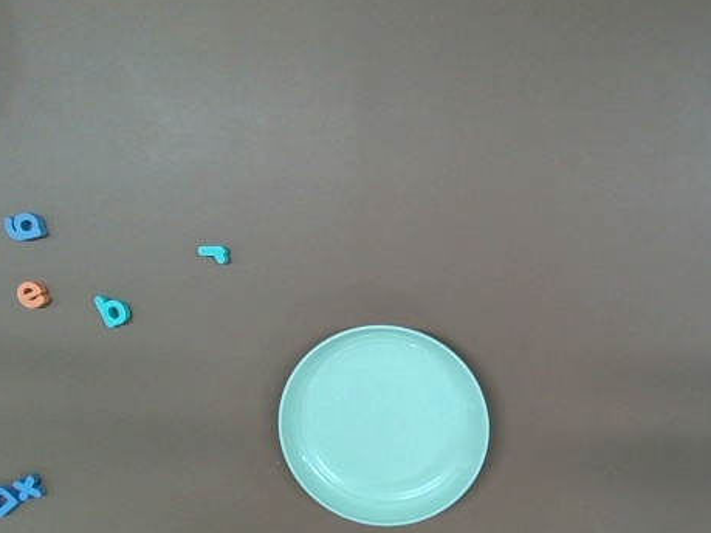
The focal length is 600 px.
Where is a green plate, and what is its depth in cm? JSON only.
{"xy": [383, 425], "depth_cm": 58.2}
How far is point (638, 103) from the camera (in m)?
0.517
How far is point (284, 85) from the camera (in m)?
0.528
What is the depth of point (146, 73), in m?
0.532
